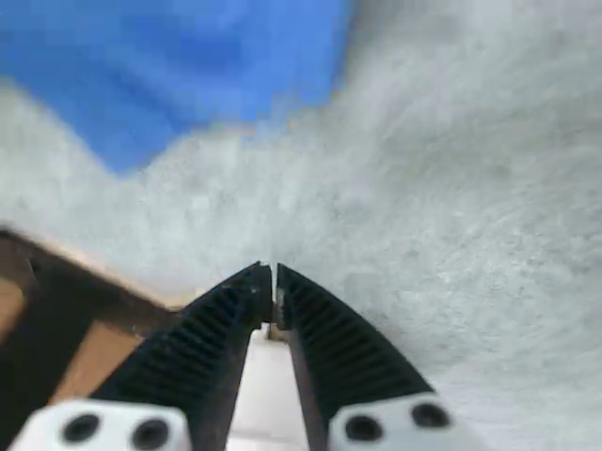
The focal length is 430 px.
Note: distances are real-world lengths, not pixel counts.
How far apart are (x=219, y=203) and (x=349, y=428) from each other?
0.424ft

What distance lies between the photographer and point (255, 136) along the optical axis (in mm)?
164

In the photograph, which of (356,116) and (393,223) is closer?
(356,116)

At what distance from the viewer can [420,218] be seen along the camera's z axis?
18.5cm

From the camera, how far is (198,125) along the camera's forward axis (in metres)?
0.16

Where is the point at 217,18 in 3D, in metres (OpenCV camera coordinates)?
(-0.025, -0.064, 0.135)

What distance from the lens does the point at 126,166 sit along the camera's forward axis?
0.591 ft

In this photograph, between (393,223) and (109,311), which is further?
(109,311)

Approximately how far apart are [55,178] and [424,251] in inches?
6.62

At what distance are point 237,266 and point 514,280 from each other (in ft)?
0.44

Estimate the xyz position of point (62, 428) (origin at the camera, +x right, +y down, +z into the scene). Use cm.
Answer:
(-3.9, 3.5, 7.2)

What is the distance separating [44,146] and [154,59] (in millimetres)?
67

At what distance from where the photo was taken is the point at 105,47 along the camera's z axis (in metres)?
0.14

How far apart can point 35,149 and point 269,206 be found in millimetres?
100

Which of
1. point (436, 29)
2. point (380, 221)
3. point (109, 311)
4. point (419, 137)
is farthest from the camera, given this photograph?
point (109, 311)

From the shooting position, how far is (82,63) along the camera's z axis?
0.15 metres

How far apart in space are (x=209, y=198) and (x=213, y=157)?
23 mm

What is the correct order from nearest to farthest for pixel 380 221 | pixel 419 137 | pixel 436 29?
pixel 436 29 → pixel 419 137 → pixel 380 221

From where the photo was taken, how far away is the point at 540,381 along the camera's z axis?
26.3cm

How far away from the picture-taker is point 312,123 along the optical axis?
15.9cm

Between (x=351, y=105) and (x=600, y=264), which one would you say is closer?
(x=351, y=105)

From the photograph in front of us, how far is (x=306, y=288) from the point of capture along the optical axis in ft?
0.41

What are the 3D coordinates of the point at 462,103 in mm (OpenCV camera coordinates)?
(58, -40, 149)
